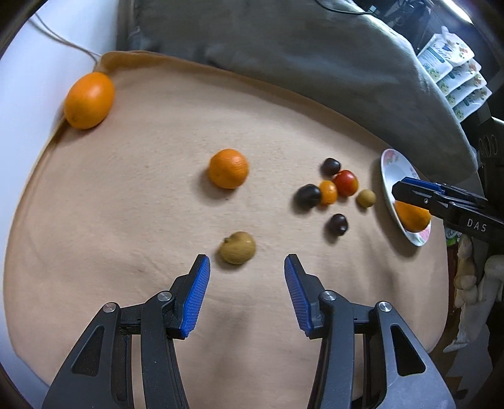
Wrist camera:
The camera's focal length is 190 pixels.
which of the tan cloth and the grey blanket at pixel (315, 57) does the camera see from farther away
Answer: The grey blanket is more distant.
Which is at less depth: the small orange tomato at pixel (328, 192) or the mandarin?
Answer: It's the mandarin.
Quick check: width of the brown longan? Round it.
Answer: Maybe 0.03 m.
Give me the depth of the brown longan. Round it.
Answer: Roughly 0.15 m from the viewpoint.
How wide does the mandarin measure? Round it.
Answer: Looks like 0.03 m.
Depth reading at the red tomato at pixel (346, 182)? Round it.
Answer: Somewhere near 0.21 m.
